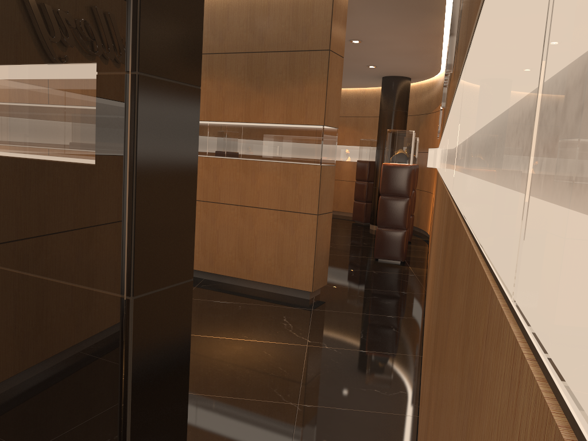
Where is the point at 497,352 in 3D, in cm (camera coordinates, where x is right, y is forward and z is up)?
(15, 36, -9)

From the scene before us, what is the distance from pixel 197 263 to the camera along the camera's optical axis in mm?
6044

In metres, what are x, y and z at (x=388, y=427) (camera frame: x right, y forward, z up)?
(0.55, 2.97, -1.21)

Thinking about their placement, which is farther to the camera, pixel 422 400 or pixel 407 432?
pixel 407 432

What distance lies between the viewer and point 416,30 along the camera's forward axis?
22.6 feet

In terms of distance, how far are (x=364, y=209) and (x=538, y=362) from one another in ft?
38.8

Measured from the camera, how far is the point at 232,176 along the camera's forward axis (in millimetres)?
5723

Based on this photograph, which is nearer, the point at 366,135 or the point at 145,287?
the point at 145,287

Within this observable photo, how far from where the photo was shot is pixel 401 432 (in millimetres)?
2933

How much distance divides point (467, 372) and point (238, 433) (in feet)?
8.26

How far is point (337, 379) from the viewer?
11.7 feet

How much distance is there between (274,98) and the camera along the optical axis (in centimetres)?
541

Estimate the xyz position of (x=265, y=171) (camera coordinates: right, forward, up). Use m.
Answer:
(-0.31, 5.53, 0.53)

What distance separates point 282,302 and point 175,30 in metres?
3.64

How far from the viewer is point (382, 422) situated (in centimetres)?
303

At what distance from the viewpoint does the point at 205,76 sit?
18.9 feet

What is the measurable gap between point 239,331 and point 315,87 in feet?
8.33

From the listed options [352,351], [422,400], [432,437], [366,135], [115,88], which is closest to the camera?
[432,437]

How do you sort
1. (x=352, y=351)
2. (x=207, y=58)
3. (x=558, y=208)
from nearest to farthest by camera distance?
(x=558, y=208)
(x=352, y=351)
(x=207, y=58)

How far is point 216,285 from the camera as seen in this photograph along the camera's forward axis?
5820 mm

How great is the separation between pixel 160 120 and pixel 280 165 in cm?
341

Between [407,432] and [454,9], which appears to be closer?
[454,9]

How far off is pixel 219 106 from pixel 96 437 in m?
4.33
